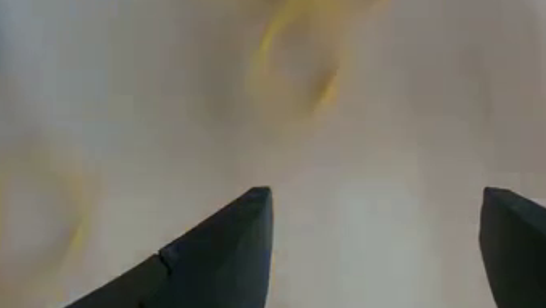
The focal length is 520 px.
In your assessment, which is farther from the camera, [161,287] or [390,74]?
[390,74]

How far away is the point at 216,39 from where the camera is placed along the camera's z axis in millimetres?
135

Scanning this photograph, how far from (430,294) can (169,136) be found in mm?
88

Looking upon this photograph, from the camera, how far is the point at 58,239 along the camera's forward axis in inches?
5.93

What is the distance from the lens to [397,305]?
0.156 meters

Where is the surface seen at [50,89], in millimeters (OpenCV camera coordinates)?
(-55, -16, 139)

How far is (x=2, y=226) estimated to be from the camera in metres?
0.150

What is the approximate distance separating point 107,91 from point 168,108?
16mm

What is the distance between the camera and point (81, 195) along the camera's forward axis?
0.147m

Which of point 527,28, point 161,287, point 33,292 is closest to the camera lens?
point 161,287

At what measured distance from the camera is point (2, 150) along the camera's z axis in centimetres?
14.4

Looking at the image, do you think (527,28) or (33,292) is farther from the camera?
(33,292)

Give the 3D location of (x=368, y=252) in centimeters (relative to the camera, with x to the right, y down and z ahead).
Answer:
(2.8, 2.8, 15.1)

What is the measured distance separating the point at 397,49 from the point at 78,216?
9.6 centimetres

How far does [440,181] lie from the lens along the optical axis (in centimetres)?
14.4

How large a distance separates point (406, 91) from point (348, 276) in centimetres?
5.6

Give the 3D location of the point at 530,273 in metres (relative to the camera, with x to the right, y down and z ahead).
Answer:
(0.042, 0.019, 0.081)

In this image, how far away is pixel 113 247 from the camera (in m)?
0.151

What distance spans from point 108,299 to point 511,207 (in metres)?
0.067

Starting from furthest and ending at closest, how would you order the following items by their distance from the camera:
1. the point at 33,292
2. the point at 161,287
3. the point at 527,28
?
the point at 33,292 → the point at 527,28 → the point at 161,287

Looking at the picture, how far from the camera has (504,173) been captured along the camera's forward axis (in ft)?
0.470

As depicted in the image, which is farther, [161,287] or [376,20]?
[376,20]
